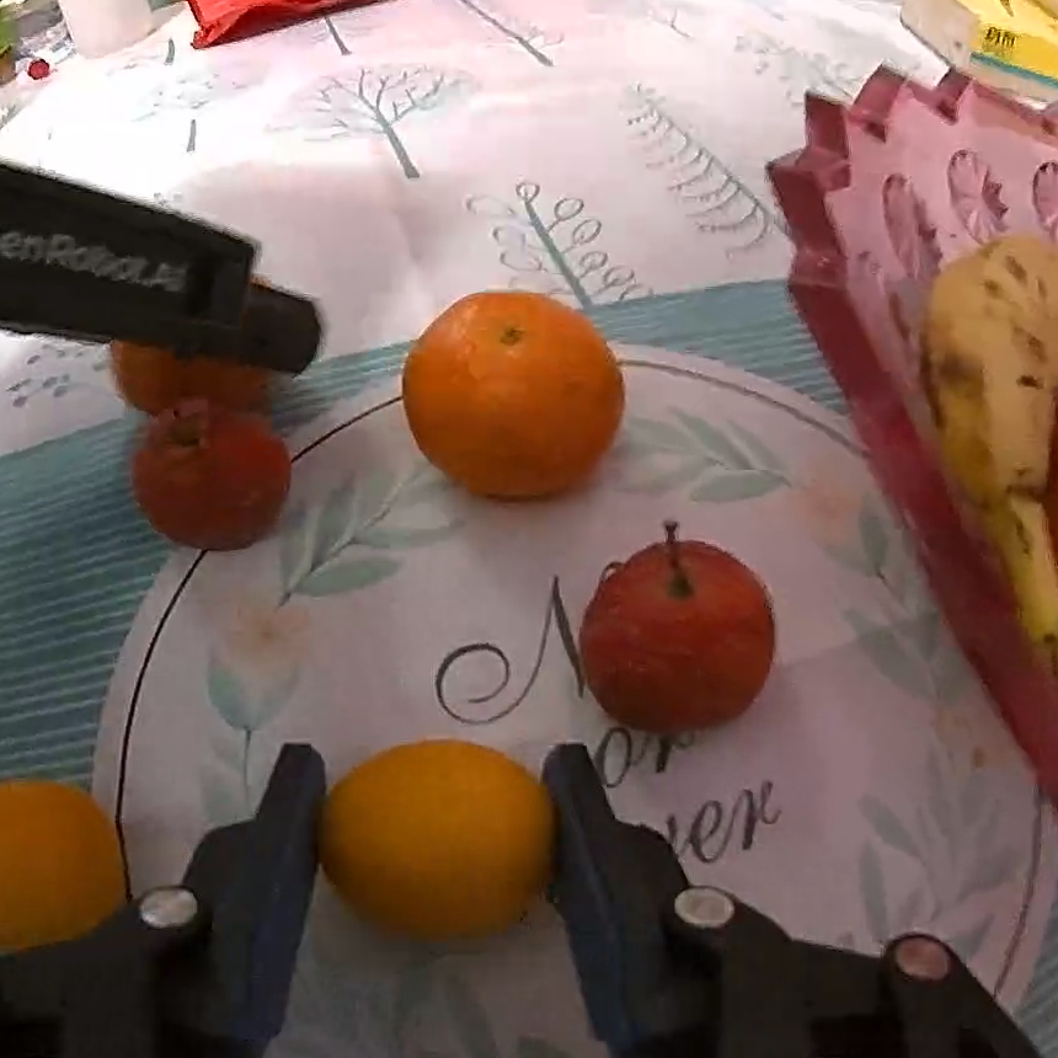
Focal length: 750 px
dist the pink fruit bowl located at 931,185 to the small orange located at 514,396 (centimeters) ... 13
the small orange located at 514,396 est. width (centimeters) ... 4
